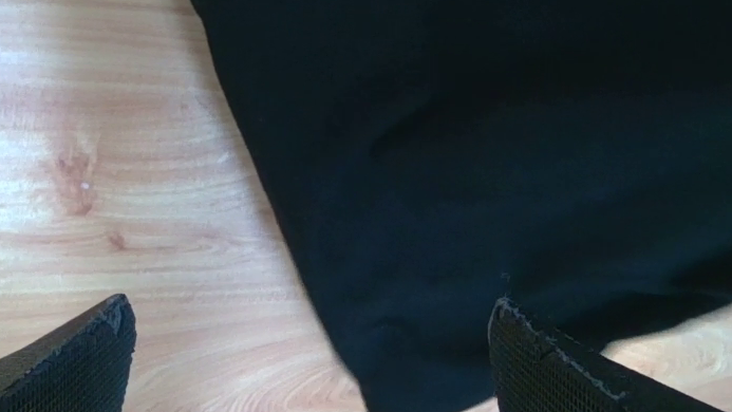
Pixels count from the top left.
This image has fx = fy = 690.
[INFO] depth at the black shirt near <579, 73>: 29.3 cm
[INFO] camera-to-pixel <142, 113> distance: 24.7 cm
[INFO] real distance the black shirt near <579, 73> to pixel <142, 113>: 17.7 cm
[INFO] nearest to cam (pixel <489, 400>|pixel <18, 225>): Pixel <18, 225>
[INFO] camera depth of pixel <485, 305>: 34.1 cm
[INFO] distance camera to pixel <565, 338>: 12.2 cm
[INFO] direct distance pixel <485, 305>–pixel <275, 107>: 15.0 cm
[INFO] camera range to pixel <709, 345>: 43.7 cm
